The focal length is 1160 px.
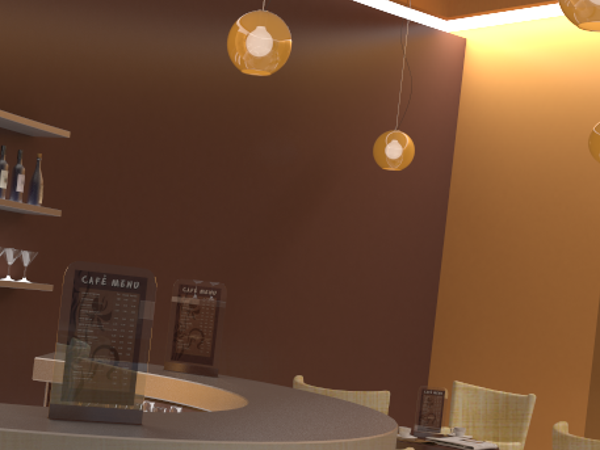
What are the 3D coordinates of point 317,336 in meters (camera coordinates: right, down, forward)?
(0.13, 0.85, 8.94)

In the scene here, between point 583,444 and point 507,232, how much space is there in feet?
13.1

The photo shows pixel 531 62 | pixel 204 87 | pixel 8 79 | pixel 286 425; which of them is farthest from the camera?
pixel 531 62

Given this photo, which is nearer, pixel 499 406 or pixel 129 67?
pixel 129 67

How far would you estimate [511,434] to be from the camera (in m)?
8.39

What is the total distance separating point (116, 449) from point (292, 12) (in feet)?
20.5

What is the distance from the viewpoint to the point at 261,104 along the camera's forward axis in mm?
8420

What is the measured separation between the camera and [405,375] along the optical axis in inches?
380

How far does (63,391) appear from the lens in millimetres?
2942

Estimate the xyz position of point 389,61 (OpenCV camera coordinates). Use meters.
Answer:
(0.69, -1.29, 9.40)

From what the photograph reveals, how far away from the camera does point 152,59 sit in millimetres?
7522

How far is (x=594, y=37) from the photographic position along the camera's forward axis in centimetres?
910

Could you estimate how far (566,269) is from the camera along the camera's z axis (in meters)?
9.00

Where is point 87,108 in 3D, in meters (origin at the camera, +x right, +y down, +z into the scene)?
(-1.29, -0.71, 7.00)

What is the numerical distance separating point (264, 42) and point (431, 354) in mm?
5087

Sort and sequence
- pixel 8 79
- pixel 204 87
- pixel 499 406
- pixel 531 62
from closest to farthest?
1. pixel 8 79
2. pixel 204 87
3. pixel 499 406
4. pixel 531 62

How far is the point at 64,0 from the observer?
6759 mm

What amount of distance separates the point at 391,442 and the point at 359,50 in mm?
5842

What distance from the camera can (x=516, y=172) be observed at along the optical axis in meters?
9.45

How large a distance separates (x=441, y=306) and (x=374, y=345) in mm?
775

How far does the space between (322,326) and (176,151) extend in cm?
202

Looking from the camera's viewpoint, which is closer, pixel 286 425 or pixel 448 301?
pixel 286 425

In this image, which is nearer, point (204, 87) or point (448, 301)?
point (204, 87)
